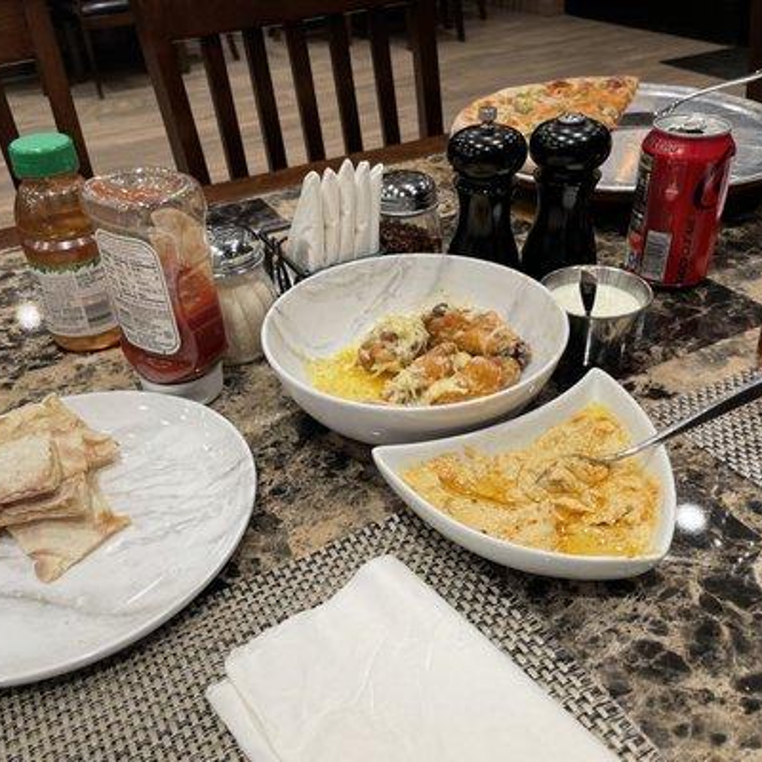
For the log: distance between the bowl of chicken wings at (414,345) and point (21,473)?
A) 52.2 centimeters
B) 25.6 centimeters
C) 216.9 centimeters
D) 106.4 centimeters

B) 25.6 centimeters

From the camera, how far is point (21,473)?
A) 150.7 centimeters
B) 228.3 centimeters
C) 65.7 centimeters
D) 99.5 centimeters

C) 65.7 centimeters

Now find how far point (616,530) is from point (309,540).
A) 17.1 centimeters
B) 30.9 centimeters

A) 17.1 centimeters

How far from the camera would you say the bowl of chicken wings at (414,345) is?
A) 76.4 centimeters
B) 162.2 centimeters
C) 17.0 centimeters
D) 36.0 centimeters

A) 76.4 centimeters

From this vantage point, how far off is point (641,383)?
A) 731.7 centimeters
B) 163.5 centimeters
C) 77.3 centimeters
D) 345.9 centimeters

C) 77.3 centimeters

